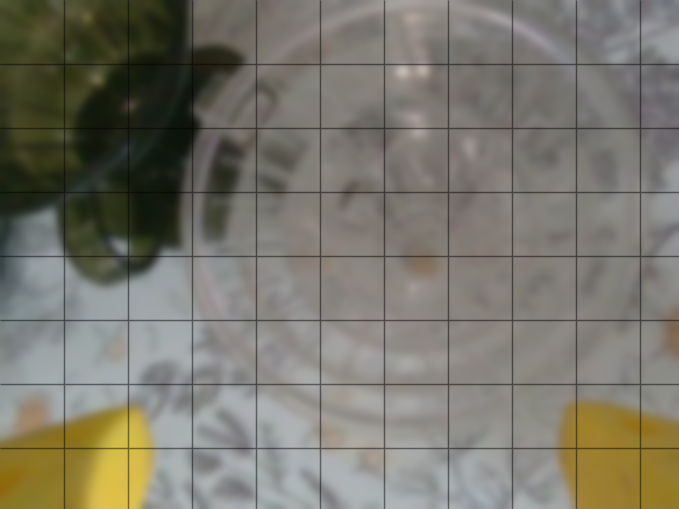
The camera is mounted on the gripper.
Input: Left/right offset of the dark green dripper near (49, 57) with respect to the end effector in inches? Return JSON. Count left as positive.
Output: {"left_in": 4.4}
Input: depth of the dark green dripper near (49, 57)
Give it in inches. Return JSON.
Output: {"result_in": 7.4}
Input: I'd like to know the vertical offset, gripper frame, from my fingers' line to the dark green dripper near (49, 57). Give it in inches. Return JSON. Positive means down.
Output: {"down_in": -2.0}
